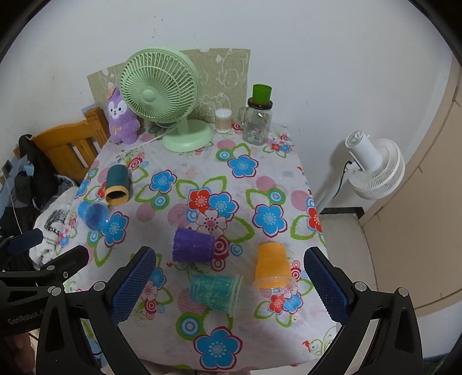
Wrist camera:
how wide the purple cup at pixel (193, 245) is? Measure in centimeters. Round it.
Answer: I'd say 7 centimeters.
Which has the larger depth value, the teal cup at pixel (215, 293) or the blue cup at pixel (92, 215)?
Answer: It's the blue cup.
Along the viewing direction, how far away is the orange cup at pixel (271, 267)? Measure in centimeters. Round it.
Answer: It's about 27 centimeters away.
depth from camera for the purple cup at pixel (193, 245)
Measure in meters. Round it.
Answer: It's 0.29 meters away.
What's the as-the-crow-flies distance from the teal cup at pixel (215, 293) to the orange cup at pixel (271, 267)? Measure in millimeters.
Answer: I'd say 101 millimeters.
